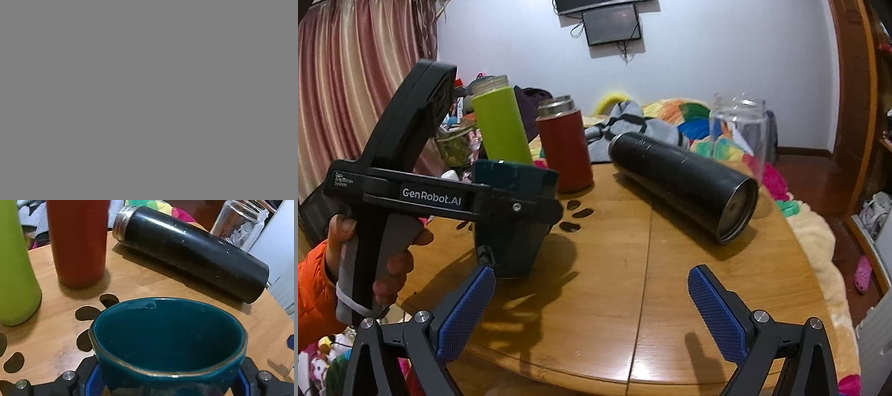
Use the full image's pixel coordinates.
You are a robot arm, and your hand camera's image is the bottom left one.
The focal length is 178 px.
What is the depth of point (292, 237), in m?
1.061
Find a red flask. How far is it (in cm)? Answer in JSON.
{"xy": [79, 229], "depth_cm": 12.8}
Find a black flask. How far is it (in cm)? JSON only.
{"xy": [190, 255], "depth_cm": 20.5}
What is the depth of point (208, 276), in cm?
21.5
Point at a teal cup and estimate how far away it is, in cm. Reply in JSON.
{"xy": [167, 353], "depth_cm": 12.3}
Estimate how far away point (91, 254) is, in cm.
15.6
